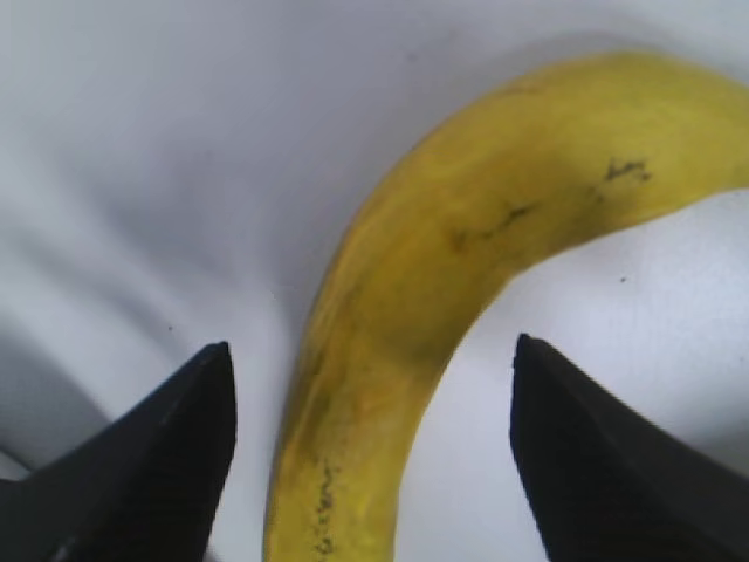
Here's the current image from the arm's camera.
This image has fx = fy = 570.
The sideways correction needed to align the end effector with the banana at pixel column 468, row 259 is 0.019 m to the right.
